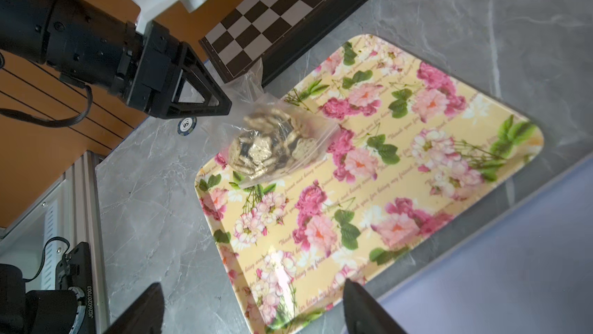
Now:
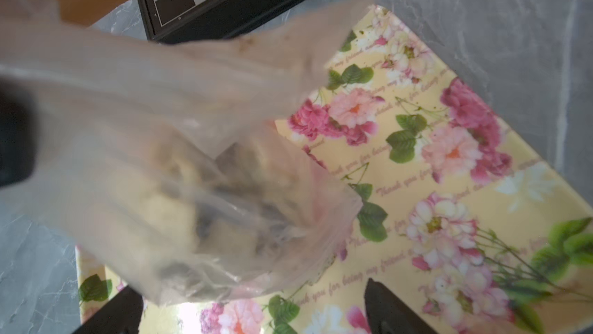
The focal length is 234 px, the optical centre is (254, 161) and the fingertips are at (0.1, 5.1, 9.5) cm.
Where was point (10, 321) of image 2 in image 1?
[166, 275]
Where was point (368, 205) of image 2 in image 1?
[384, 146]
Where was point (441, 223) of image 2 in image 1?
[431, 144]
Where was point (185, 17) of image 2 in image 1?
[247, 68]
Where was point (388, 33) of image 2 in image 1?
[376, 48]
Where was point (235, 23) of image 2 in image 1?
[277, 64]
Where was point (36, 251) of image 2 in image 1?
[173, 231]
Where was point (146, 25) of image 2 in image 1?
[223, 78]
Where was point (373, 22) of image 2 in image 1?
[365, 44]
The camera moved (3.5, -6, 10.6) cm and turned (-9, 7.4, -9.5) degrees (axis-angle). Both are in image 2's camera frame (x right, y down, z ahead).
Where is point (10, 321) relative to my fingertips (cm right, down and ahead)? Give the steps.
In image 1: (166, 275)
Lens distortion: small
With the camera's turn undone = (166, 275) rotated by (9, -7.4, 9.5) degrees = (121, 220)
Parallax in x = 121 - 10 = 111 px
Pixels from centre = 121 - 254 = -133 px
Depth = (focal length · move right - pixels from centre · move ahead) / parallax = (234 · 3.5 - (-133) · 10.6) / 111 = (819 - (-1409.8)) / 111 = 2228.8 / 111 = 20.1 cm
Right of the camera ≈ -20.9 cm
Down from the camera ≈ 12.8 cm
From the fingertips = (right, down, depth) - fingertips = (-20.9, 12.8, 20.1) - (0.1, 5.1, 9.5) = (-21.0, 7.7, 10.6) cm
Between the fingers? no
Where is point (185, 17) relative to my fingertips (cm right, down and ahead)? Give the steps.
In image 1: (247, 68)
Lens distortion: small
With the camera's turn undone = (247, 68) rotated by (9, -7.4, 9.5) degrees = (235, 19)
Parallax in x = 235 - 185 = 50 px
Pixels from centre = 235 - 254 = -19 px
Depth = (focal length · move right - pixels from centre · move ahead) / parallax = (234 · 3.5 - (-19) · 10.6) / 50 = (819 - (-201.4)) / 50 = 1020.4 / 50 = 20.4 cm
Right of the camera ≈ -6.0 cm
Down from the camera ≈ -11.7 cm
From the fingertips = (right, down, depth) - fingertips = (-6.0, -11.7, 20.4) - (0.1, 5.1, 9.5) = (-6.1, -16.8, 10.9) cm
Between the fingers? no
